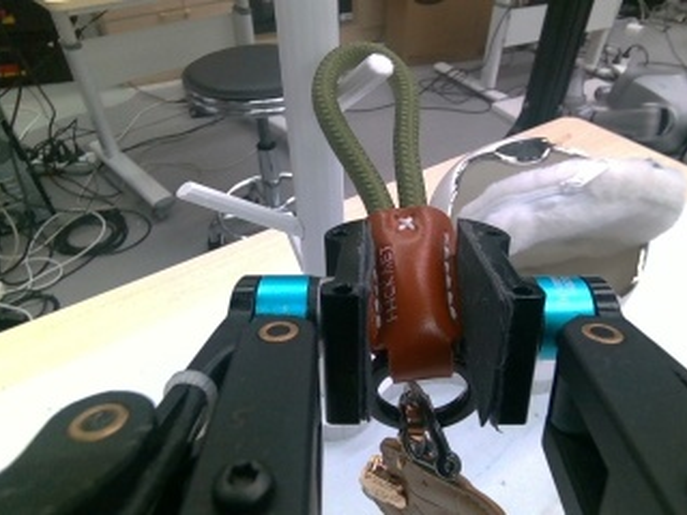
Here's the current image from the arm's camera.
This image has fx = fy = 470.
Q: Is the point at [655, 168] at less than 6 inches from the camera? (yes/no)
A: No.
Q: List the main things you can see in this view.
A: A gripper holding a looped key fob, a white stand with pegs, a pale tabletop, a round stool, a clear bag with white fluffy material, and cables on the floor.
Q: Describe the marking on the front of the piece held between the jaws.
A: It has a small pale cross-shaped stitch near the top and lettering pressed along one side.
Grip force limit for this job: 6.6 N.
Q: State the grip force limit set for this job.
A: The grip force limit is 6.6 N.
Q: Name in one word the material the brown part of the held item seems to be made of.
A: Leather
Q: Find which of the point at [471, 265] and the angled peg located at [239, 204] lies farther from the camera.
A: angled peg located at [239, 204]
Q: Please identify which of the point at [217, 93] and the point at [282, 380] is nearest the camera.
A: point at [282, 380]
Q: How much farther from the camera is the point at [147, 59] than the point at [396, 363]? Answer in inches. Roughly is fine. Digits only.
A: 58
